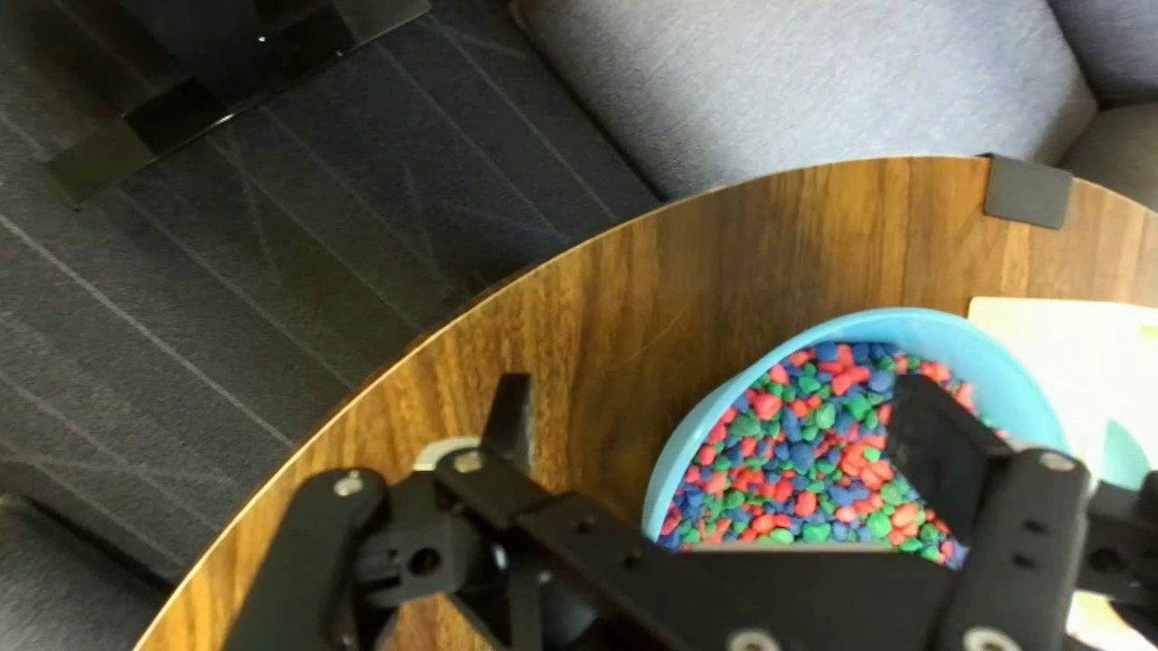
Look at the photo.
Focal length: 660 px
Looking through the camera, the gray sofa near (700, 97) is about 962 millimeters away.
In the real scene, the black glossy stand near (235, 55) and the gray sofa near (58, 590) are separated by 748 millimeters, point to point.
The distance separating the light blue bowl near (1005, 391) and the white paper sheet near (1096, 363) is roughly 128 millimeters.
